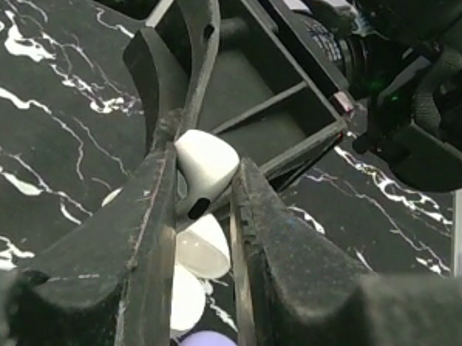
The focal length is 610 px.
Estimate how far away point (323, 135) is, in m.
0.231
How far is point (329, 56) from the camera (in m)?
0.288
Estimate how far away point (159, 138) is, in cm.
24.7
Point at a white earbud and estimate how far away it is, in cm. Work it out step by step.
Location: (207, 161)
Endpoints: (205, 133), (210, 203)
Apparent size = √((210 - 205)² + (203 - 133)²) = 70 px
True size ≈ 1.6 cm
Distance from the camera = focal length × true size / apparent size = 610 × 1.6 / 70 = 13.9 cm
